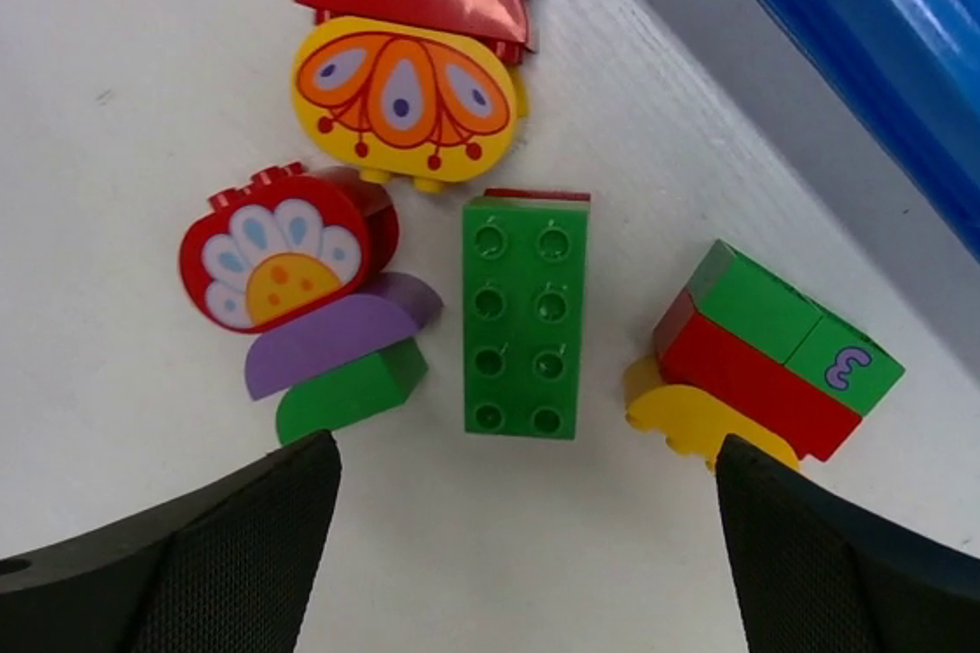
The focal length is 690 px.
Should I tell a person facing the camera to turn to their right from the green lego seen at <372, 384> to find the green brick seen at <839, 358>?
No

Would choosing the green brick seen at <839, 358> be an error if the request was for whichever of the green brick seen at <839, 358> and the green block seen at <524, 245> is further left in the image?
Yes

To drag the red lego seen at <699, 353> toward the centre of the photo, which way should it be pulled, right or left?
Left

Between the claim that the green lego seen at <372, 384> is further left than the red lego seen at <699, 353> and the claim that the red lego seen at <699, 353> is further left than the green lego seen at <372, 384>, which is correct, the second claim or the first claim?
The first claim

